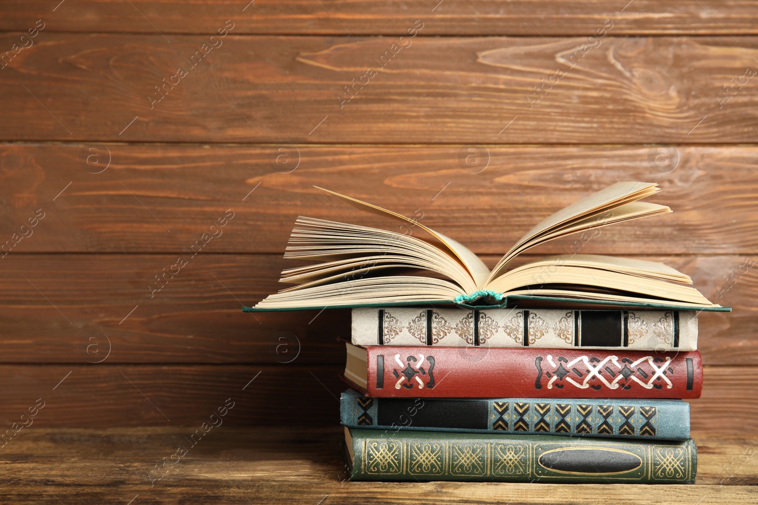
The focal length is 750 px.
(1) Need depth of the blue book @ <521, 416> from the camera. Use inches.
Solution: About 17.1 in.
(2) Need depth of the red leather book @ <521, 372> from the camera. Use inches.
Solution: About 17.1 in.
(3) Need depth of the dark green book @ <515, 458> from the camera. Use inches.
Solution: About 17.0 in.
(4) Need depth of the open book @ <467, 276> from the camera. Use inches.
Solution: About 17.3 in.
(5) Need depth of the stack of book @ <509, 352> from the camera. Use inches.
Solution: About 17.2 in.
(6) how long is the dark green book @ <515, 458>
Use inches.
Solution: About 8.0 in.
